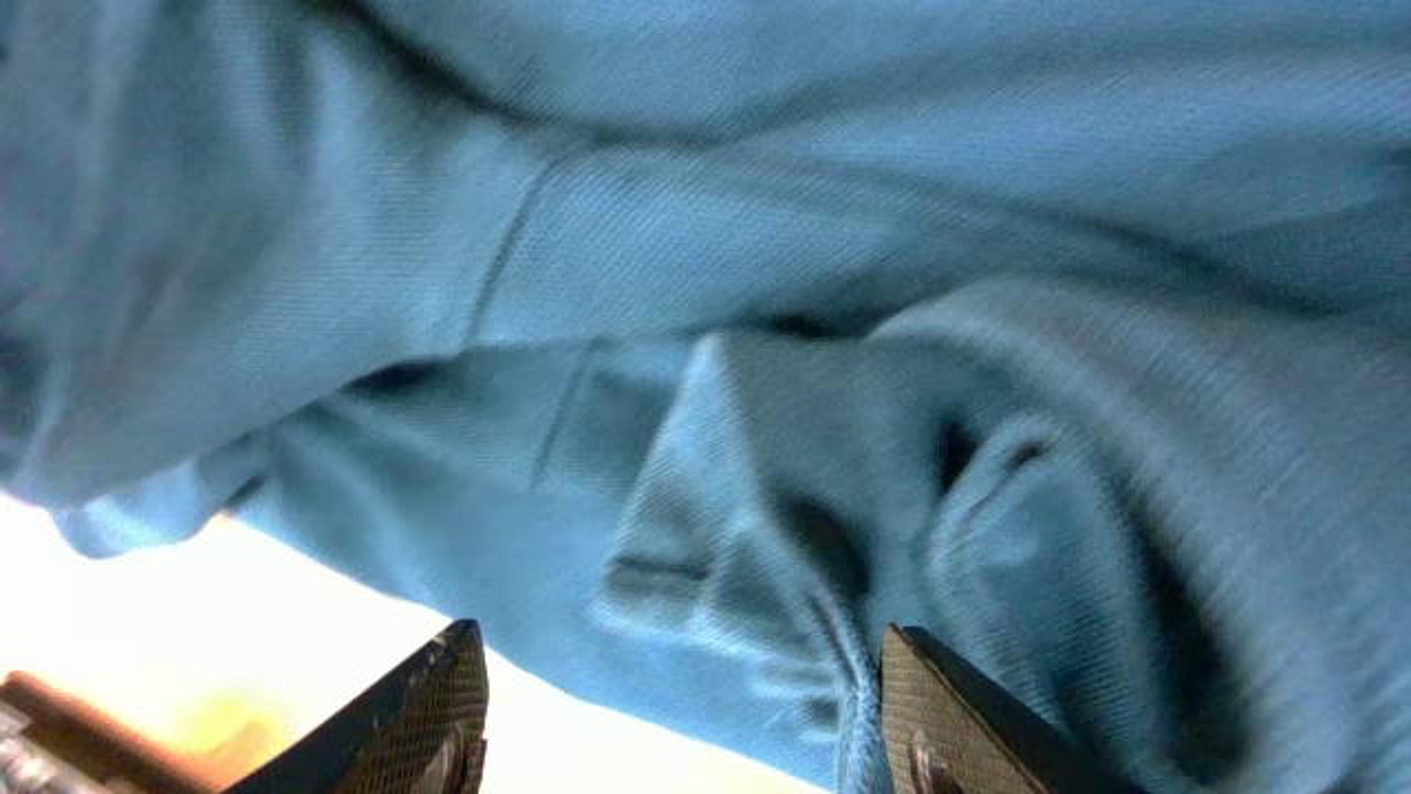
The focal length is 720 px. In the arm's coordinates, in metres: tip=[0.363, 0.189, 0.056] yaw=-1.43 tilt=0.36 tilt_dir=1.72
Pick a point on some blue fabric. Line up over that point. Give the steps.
Blue fabric: pixel (605, 367)
Where the gripper would land: (809, 439)
Offset right in the picture ≈ -0.047 m
Offset up in the picture ≈ 0.009 m
Picture right, in the arm's axes = (cos(yaw), sin(yaw)) = (cos(-1.43), sin(-1.43)) = (0.140, -0.990)
Picture up, in the arm's axes = (-sin(yaw), cos(yaw)) = (0.990, 0.140)
Move = offset right × picture right + offset up × picture up = -0.047 × (0.140, -0.990) + 0.009 × (0.990, 0.140) = (0.002, 0.048) m
New position = tip + move = (0.363, 0.189) + (0.002, 0.048) = (0.365, 0.237) m
Length of the move = √(0.002² + 0.048²) = 0.048 m
Lined up before moving (within 0.02 m)? 0.048 ≥ 0.02, so no
